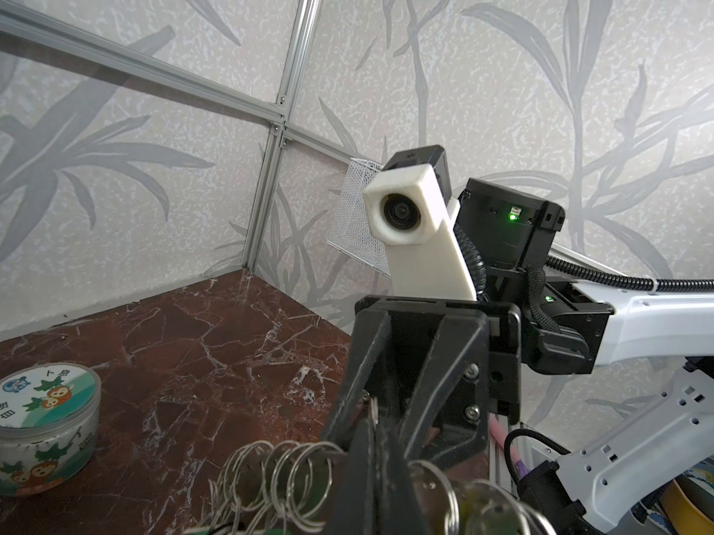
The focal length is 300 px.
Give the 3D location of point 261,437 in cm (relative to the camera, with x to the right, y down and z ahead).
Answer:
(-13.8, 23.3, 45.2)

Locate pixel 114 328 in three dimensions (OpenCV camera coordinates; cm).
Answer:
(-40.2, 9.6, 52.9)

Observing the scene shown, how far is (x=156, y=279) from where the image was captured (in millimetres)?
672

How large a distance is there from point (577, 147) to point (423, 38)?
1.198 feet

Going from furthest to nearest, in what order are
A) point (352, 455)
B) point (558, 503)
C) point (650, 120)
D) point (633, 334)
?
point (650, 120)
point (558, 503)
point (633, 334)
point (352, 455)

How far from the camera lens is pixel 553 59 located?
52.5 cm

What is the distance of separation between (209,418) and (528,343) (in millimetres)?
436

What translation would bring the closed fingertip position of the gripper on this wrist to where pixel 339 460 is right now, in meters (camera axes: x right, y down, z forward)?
(-0.011, 0.014, 0.014)

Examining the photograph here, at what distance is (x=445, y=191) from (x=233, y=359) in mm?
517

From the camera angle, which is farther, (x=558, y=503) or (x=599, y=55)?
(x=599, y=55)

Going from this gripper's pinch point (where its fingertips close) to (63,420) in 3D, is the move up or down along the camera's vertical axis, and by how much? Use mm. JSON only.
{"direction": "down", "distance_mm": 87}

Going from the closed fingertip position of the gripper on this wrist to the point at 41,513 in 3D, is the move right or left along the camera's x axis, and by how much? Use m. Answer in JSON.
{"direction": "left", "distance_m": 0.311}

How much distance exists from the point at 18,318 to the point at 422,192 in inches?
25.74

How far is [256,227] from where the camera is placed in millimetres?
848

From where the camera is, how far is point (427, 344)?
168mm

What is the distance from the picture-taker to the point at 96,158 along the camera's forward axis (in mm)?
491

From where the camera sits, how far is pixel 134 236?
0.59 metres

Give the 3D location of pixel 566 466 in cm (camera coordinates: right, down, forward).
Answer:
(26.3, 23.2, 36.0)

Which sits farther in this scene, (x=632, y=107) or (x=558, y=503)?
(x=632, y=107)

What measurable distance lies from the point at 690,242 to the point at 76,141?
3.281 ft

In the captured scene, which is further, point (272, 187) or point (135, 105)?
point (272, 187)

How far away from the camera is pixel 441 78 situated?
0.61 m

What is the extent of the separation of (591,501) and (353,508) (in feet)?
1.38

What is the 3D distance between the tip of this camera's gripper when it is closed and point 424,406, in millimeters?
33

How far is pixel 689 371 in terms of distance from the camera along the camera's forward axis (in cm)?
30.8

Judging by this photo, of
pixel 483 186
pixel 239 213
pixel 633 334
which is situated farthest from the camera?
pixel 239 213

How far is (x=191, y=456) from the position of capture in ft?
1.31
